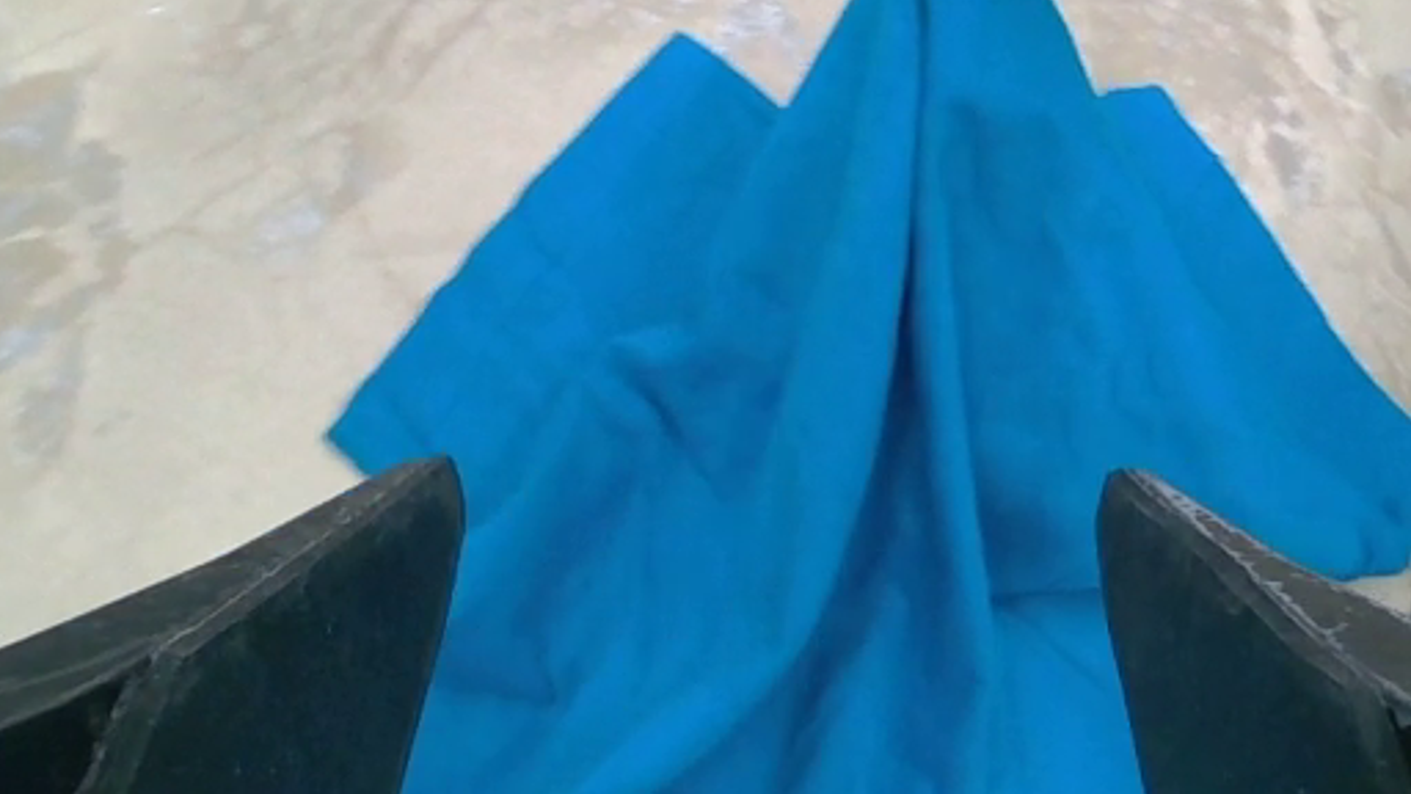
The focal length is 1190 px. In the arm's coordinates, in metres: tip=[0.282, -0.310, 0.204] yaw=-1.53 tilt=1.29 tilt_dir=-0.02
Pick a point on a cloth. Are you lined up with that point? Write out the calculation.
Cloth: at (792, 362)
Where the gripper would land if lowered vertically: (669, 681)
Gap right in the picture ≈ 0.029 m
Gap up in the picture ≈ 0.087 m
Picture right, in the arm's axes = (cos(yaw), sin(yaw)) = (cos(-1.53), sin(-1.53)) = (0.041, -0.999)
Picture up, in the arm's axes = (-sin(yaw), cos(yaw)) = (0.999, 0.041)
Move = gap right · picture right + gap up · picture up = 0.029 · (0.041, -0.999) + 0.087 · (0.999, 0.041) = (0.088, -0.025) m
Goal = tip + move = (0.282, -0.310) + (0.088, -0.025) = (0.370, -0.335) m
Distance to move = √(0.088² + (-0.025)²) = 0.091 m
Lined up (within 0.02 m)? 0.091 ≥ 0.02, so no
